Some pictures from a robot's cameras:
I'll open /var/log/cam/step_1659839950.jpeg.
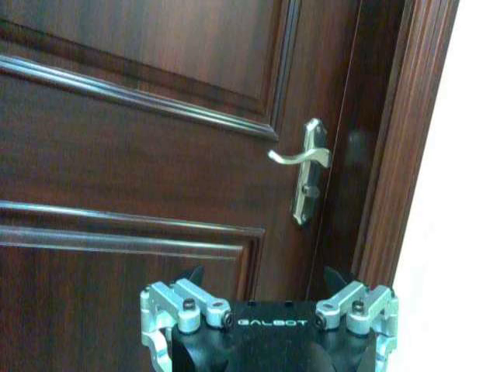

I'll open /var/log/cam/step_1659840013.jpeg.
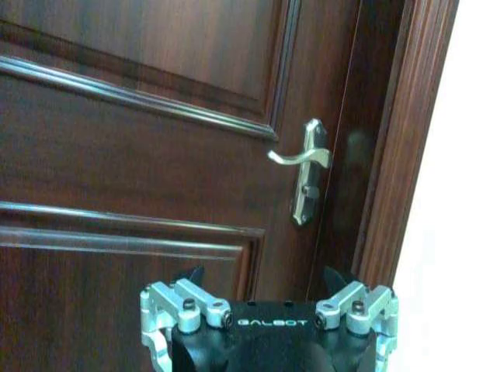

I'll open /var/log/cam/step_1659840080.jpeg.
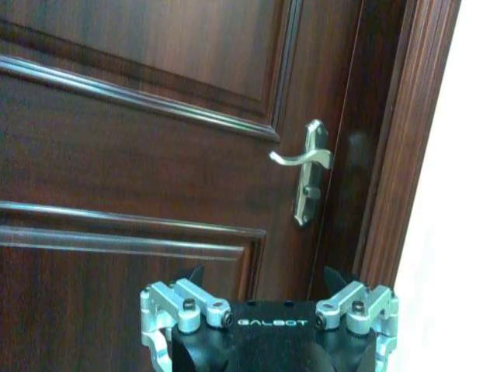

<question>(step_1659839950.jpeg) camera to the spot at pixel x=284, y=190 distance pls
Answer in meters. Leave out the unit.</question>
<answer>0.467</answer>
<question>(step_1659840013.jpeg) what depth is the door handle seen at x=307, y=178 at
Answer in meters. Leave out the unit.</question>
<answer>0.466</answer>
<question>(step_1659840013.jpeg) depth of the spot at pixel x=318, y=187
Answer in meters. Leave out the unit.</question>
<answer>0.483</answer>
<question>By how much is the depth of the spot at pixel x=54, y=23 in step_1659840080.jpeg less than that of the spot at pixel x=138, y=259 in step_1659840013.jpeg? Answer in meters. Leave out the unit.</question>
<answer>0.083</answer>
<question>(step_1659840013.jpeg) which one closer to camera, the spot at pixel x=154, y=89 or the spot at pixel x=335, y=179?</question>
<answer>spot at pixel x=154, y=89</answer>
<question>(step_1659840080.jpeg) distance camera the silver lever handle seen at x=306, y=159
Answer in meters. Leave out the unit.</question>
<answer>0.417</answer>
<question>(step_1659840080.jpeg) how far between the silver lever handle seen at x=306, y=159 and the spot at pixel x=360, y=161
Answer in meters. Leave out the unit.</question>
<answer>0.098</answer>
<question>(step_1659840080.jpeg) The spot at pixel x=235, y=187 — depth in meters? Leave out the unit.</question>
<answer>0.434</answer>
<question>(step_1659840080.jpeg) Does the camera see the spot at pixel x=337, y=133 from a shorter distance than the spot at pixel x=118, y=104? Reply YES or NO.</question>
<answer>NO</answer>
